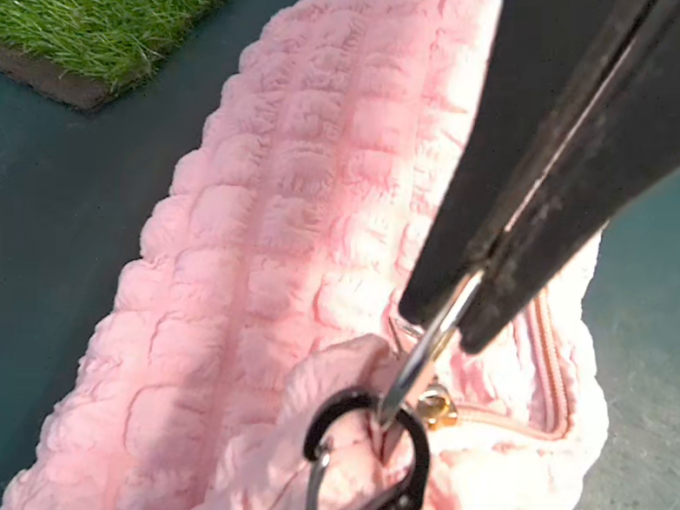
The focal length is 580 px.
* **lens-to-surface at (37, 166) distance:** 0.274 meters
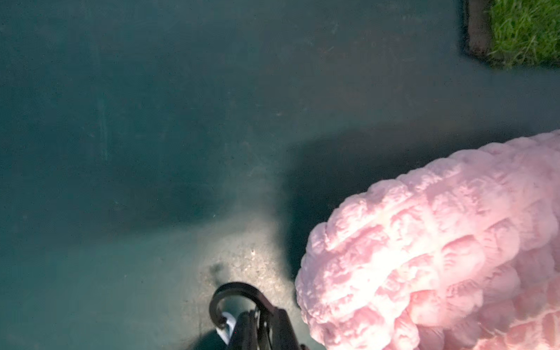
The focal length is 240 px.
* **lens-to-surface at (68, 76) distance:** 0.113 meters
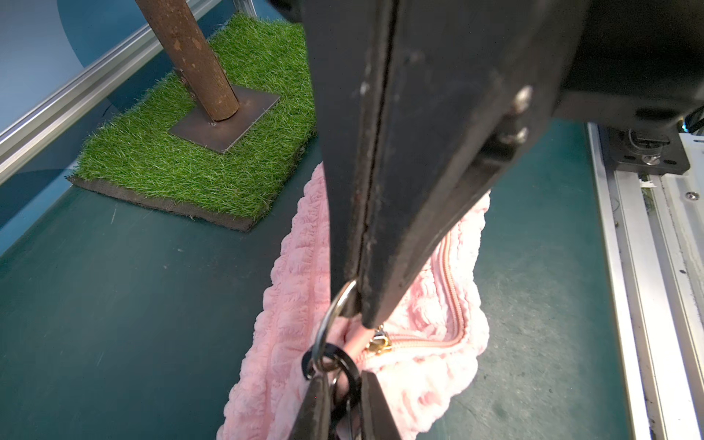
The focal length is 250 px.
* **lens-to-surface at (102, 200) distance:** 0.334 meters
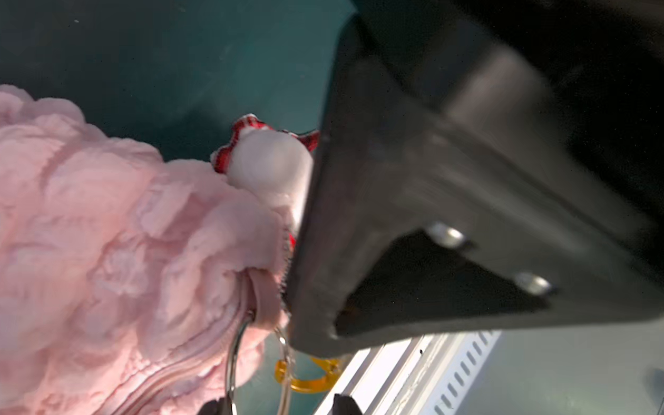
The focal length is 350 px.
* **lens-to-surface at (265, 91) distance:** 0.218 meters
